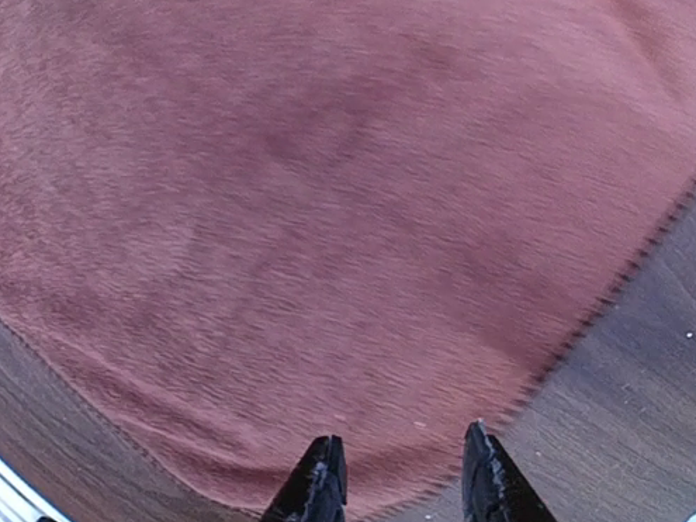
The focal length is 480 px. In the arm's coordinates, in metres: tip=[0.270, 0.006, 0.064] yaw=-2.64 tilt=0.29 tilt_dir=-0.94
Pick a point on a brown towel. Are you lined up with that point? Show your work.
Brown towel: at (311, 148)
Spot straight below the gripper: (411, 352)
Gap right in the image ≈ -0.028 m
Gap up in the image ≈ 0.066 m
Image right, in the arm's axes = (cos(yaw), sin(yaw)) = (cos(-2.64), sin(-2.64)) = (-0.877, -0.481)
Image up, in the arm's axes = (-sin(yaw), cos(yaw)) = (0.481, -0.877)
Move = gap right · image right + gap up · image up = -0.028 · (-0.877, -0.481) + 0.066 · (0.481, -0.877) = (0.056, -0.044) m
Target = tip + move = (0.270, 0.006) + (0.056, -0.044) = (0.326, -0.038) m
Length of the move = √(0.056² + (-0.044)²) = 0.071 m
Lined up (within 0.02 m)? 0.071 ≥ 0.02, so no
